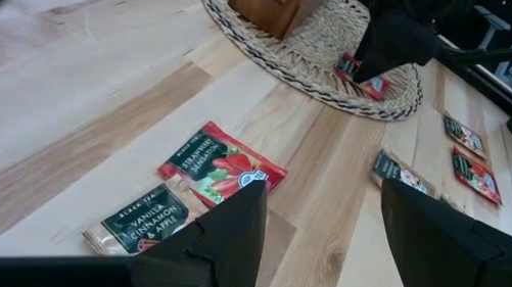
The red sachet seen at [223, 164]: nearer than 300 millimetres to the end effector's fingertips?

Yes

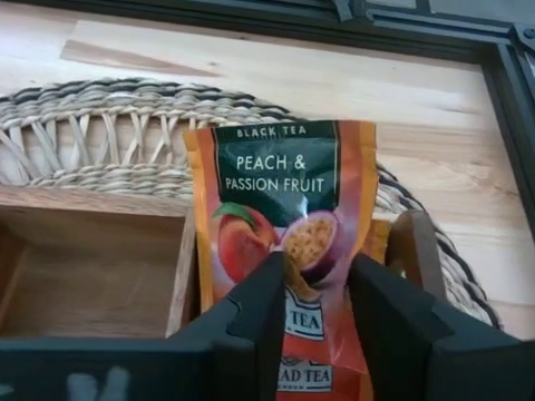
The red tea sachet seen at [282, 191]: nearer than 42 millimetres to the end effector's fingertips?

Yes

